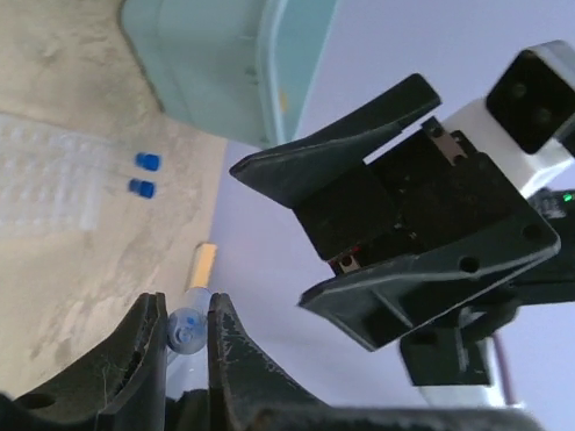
which of the surface at (353, 347) and the surface at (91, 320) does the camera see from farther away

surface at (353, 347)

Find the distance between the surface at (13, 365) and the camera. (in centimetres) Leave out the unit.

38.1

What depth does the camera see the surface at (186, 115) at, in centimetres? Leave out the unit.

52.2

Depth to the surface at (529, 278), please. (in centimetres) Leave out the unit.

33.8

